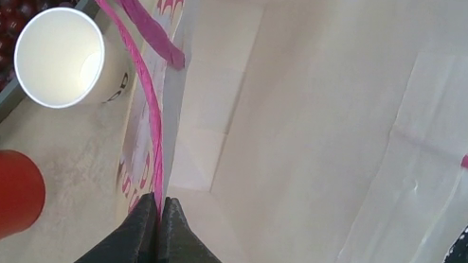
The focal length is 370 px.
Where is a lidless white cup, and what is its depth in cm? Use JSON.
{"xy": [66, 66], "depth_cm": 33.9}
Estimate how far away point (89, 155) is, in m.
0.442
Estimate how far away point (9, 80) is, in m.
0.430
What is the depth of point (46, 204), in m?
0.454
